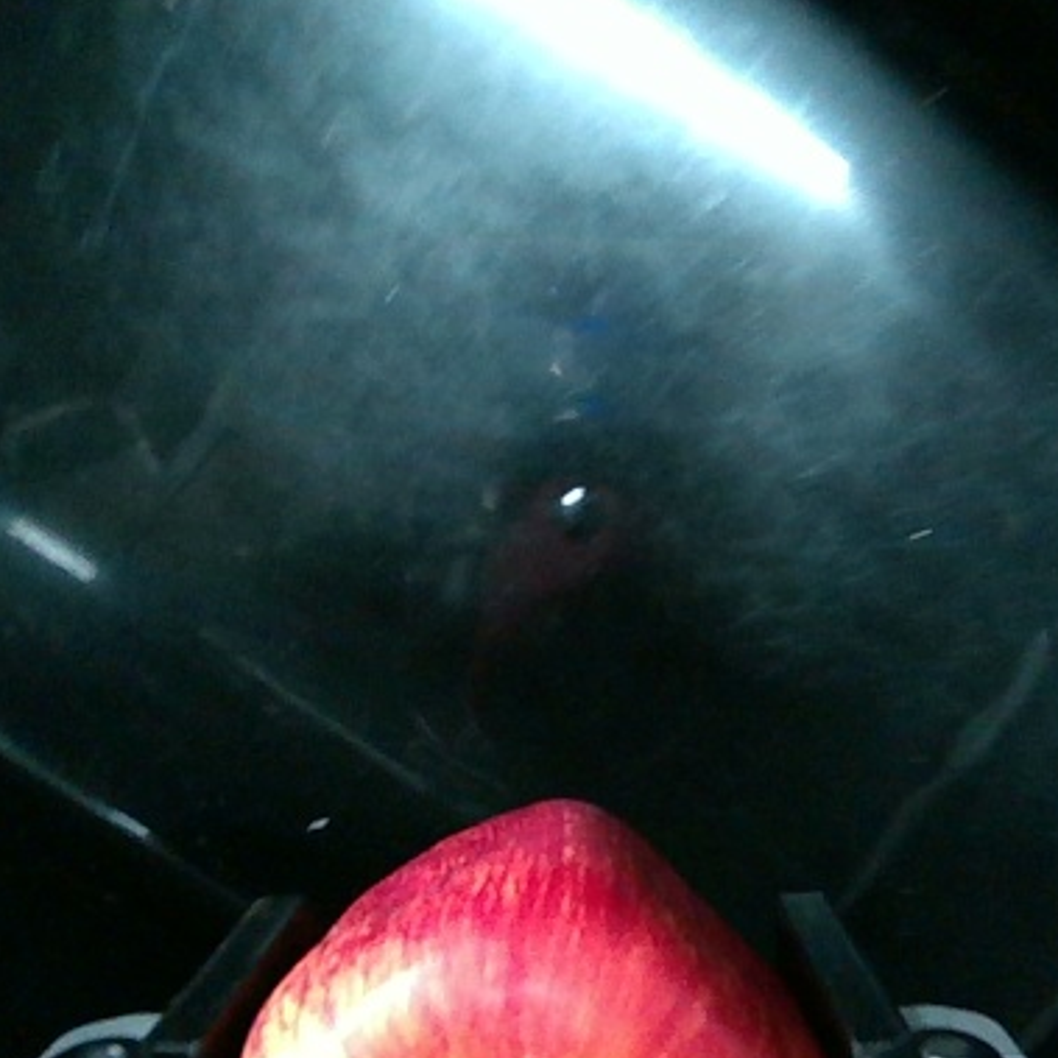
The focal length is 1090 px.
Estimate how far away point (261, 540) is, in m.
0.212
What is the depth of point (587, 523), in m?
0.211
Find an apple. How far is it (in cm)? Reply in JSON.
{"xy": [526, 1011], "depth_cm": 10.8}
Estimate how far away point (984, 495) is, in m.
0.211
